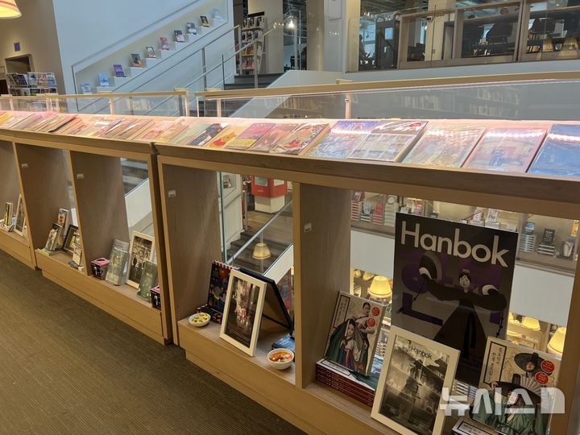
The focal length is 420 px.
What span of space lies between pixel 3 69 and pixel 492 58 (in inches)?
398

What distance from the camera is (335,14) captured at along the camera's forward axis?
8.94 meters

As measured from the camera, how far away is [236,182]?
360 cm

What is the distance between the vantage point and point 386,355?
5.18 feet

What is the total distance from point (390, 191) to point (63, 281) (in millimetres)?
2921

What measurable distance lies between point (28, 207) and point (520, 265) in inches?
174

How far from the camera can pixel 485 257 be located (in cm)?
151

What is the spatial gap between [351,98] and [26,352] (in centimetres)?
233

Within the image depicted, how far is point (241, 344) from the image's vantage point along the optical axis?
80.0 inches

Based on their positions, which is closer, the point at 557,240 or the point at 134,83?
the point at 557,240

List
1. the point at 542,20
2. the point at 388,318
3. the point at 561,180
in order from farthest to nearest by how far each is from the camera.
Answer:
the point at 542,20 > the point at 388,318 > the point at 561,180

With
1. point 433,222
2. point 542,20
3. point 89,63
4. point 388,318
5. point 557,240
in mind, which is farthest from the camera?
point 89,63

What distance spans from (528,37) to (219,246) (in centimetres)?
622

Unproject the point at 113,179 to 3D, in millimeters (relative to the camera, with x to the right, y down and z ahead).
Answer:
(-1267, -275, 3027)

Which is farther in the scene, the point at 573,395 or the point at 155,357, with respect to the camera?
the point at 155,357

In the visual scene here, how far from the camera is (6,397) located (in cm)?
209

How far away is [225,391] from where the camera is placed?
2.09m

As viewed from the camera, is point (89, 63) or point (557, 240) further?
point (89, 63)

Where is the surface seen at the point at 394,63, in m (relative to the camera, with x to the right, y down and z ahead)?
(1.97, -2.92, 7.95)

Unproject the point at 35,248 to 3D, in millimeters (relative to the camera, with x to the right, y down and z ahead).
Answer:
(-2177, 265, 3590)

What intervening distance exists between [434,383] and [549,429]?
350mm

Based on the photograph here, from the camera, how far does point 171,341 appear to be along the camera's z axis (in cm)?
250

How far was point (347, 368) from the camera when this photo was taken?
1766 millimetres
